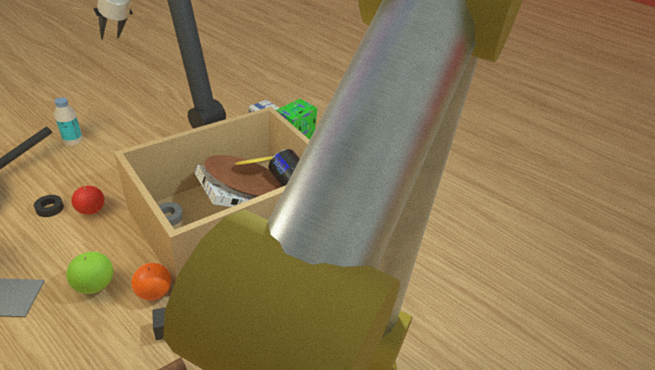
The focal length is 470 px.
### Give me the depth of pixel (65, 87). No need to be exact. Spell it out.
one hundred fifty-three centimetres

### How far do you reckon the bottle @ (67, 122) is from the plate @ (241, 175)? No need to be exact. Spell it out.
fifty-three centimetres

### Can you tell how far the tile @ (11, 298) is from the camera? No need to be exact. Spell it out.
ninety-three centimetres

